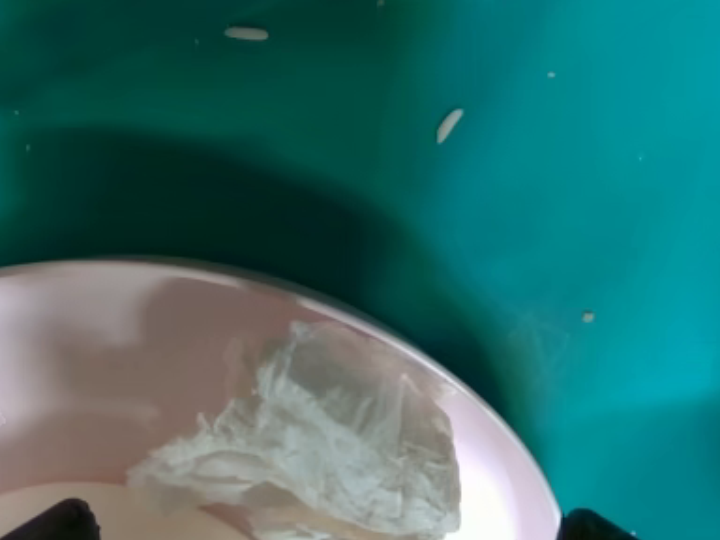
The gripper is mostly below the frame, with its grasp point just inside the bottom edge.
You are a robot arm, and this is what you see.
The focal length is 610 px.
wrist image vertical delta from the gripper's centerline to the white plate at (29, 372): up: 3 millimetres
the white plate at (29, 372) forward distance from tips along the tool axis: 43 millimetres
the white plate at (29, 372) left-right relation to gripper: left
